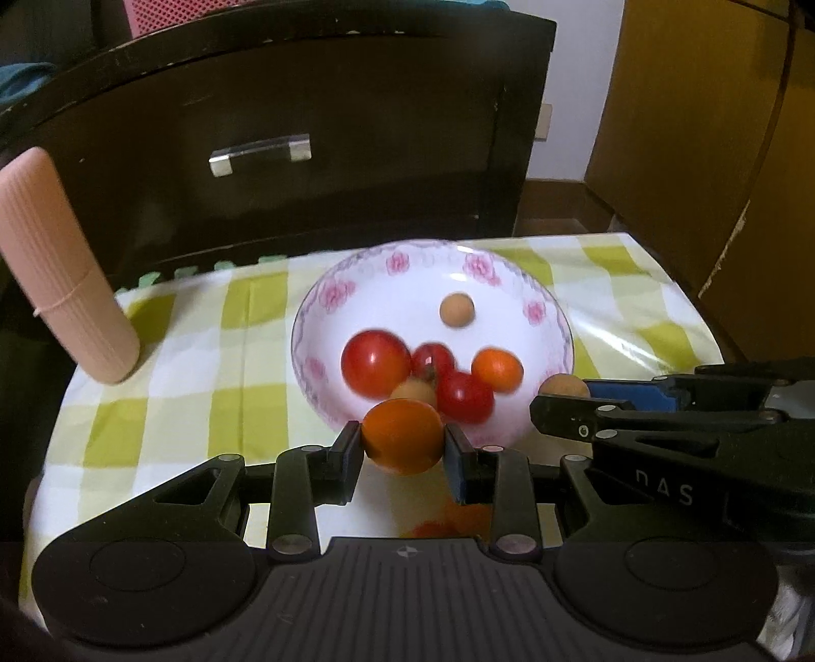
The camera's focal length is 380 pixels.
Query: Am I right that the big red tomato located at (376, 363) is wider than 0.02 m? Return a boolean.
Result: true
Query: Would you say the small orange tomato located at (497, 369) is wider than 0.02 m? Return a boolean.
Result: true
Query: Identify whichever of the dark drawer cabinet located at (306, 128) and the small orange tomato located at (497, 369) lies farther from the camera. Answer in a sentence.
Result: It would be the dark drawer cabinet.
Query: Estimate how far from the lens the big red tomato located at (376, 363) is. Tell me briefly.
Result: About 0.218 m.
